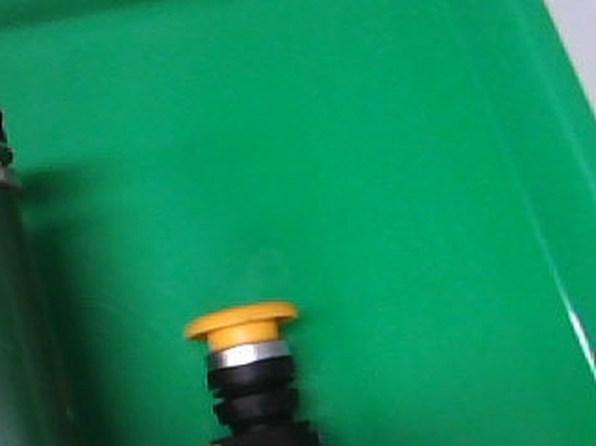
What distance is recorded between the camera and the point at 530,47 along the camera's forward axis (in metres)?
0.349

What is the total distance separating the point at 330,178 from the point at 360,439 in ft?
0.323

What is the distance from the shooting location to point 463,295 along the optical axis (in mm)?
338

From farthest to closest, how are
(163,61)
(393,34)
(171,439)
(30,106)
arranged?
(393,34) > (163,61) > (30,106) > (171,439)

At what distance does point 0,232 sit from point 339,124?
0.500 feet

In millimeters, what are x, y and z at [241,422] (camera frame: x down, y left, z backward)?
(61, 17, -276)

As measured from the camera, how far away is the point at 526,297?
13.48 inches

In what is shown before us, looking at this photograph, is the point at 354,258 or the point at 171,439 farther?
the point at 354,258

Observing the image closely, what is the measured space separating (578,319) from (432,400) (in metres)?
0.067

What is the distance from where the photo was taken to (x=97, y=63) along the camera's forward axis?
33.7 cm

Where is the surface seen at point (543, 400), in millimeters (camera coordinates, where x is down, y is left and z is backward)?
(64, -89, -329)

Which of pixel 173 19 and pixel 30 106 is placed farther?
pixel 173 19

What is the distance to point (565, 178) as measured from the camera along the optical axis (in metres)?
0.340

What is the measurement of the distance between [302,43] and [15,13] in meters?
0.108

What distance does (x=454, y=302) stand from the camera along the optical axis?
0.336 metres

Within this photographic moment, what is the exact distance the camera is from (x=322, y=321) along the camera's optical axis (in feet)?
1.061

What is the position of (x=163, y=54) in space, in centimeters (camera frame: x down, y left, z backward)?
(-6.3, 5.0, -34.6)

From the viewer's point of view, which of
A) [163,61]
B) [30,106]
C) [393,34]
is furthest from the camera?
[393,34]

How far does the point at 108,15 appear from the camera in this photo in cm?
34.3

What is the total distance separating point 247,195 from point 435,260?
0.074m

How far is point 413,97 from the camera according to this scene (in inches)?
14.43

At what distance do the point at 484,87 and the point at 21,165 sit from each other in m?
0.180

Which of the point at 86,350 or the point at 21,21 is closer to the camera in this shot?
the point at 86,350
